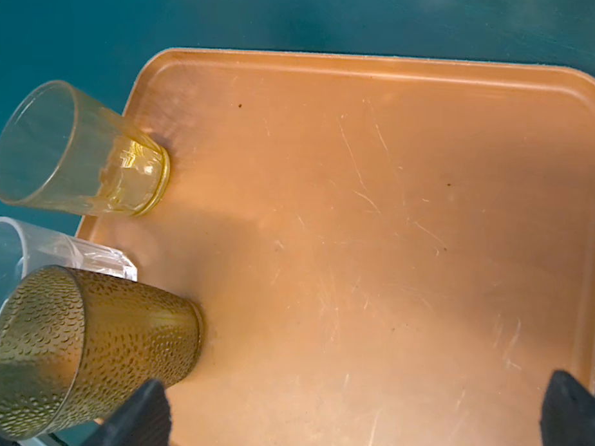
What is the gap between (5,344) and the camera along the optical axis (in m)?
0.269

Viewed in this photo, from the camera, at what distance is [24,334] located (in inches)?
10.66

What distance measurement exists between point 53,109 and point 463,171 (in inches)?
11.26

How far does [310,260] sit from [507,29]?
0.190 metres

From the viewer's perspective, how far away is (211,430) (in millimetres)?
303

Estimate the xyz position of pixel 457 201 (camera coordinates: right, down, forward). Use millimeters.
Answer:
(95, -13, 249)

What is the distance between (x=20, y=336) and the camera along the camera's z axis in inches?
10.66

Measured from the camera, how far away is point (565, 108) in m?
0.228

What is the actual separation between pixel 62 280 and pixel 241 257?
0.352 feet

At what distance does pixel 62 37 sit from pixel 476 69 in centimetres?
47.1

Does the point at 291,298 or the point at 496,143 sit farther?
the point at 291,298

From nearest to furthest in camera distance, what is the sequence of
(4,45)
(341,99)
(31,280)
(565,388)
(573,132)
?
(565,388) → (573,132) → (31,280) → (341,99) → (4,45)

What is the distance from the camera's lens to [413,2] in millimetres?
293

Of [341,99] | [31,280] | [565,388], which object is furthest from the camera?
[341,99]

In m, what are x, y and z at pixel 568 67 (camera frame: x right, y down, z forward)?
(0.162, -0.086, 0.233)

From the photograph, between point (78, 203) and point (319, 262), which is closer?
point (319, 262)

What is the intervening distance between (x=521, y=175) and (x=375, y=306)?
4.34 inches

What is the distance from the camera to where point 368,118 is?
0.944 ft

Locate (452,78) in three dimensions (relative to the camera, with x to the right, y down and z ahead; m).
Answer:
(0.101, -0.088, 0.263)

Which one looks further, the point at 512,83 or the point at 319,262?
the point at 319,262

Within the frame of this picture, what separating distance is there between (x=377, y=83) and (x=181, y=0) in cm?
24.2

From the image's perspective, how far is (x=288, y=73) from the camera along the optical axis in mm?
330

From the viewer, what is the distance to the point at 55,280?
10.06 inches
